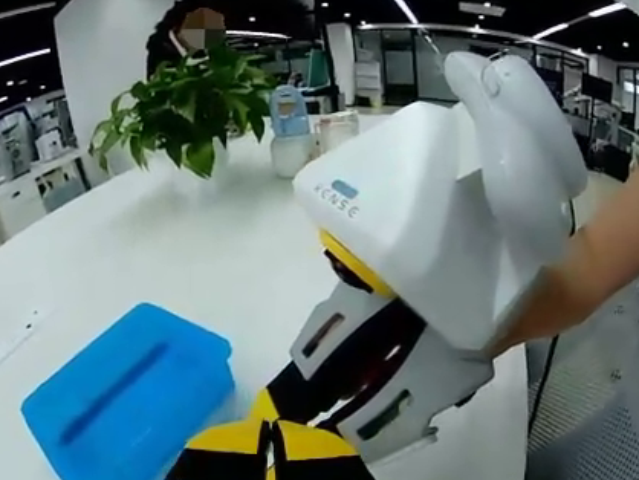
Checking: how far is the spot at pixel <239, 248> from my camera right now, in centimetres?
about 46.1cm
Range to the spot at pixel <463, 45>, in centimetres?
about 471.7cm
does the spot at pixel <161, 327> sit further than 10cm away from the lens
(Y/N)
Y
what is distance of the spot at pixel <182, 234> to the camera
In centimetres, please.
about 51.6cm
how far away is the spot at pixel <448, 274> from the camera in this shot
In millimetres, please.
about 67mm
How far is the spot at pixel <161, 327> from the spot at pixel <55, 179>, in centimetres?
about 390.5cm
